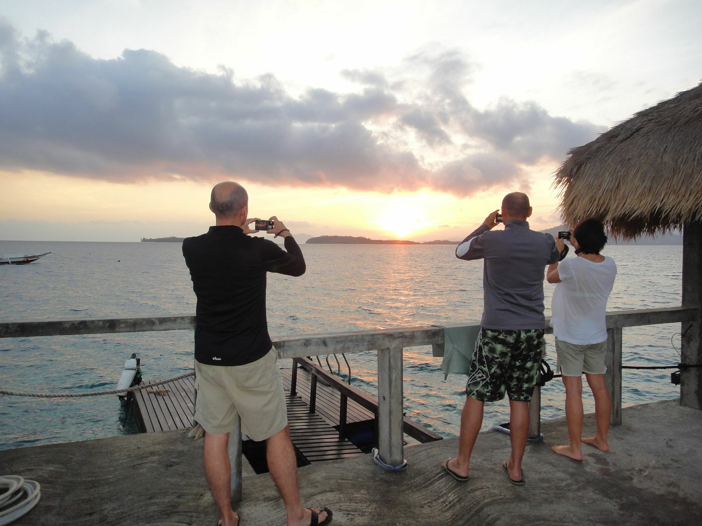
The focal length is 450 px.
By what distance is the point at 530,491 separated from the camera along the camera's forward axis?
3.11 metres

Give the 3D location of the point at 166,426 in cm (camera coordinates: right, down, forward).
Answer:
(-309, 275, 748)

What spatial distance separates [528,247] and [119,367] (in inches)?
739

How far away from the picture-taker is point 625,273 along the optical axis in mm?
68812

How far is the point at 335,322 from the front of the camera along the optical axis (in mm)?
28203

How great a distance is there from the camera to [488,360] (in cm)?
315

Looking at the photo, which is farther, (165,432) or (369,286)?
(369,286)

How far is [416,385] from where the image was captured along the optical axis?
49.3 ft

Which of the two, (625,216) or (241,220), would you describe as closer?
(241,220)

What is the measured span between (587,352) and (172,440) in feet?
11.6

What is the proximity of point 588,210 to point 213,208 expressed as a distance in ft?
13.1

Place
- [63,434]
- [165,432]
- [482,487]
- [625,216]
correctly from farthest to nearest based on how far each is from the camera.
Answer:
[63,434] > [625,216] > [165,432] > [482,487]

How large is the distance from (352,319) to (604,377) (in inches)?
1011

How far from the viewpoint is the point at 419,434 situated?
5887 millimetres

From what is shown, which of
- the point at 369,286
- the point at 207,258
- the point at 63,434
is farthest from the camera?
the point at 369,286

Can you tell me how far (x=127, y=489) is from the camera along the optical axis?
2.99 meters

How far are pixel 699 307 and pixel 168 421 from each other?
25.6 ft

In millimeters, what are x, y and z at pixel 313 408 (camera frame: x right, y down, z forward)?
(-684, 2644, 8086)

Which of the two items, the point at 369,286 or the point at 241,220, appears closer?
the point at 241,220

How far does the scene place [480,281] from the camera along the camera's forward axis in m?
62.4

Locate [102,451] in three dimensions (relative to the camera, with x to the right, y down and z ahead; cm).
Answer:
(-195, 148, 349)

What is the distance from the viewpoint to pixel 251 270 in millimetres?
2469

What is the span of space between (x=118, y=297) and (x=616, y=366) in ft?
142
